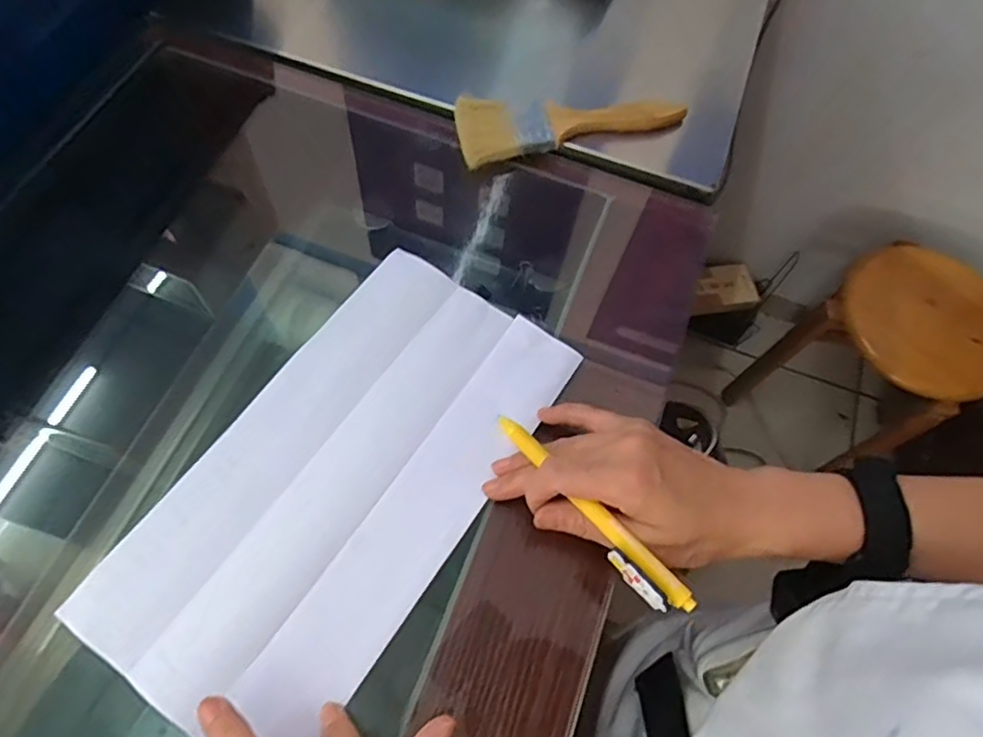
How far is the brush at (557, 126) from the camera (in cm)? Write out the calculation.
Edge pixels: (453, 117), (685, 117)
Real size across the view ≈ 18.3 cm
Size in pixels = 685 − 453 = 232 px
Focal length ≈ 620 px
Distance from the camera = focal length × real size / size in pixels = 620 × 18.3 / 232 = 48.9 cm
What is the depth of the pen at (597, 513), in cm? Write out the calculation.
Edge pixels: (498, 419), (690, 612)
Real size across the view ≈ 14.3 cm
Size in pixels = √((690 − 498)² + (612 − 419)²) = 272 px
Distance from the camera = focal length × real size / size in pixels = 620 × 14.3 / 272 = 32.6 cm
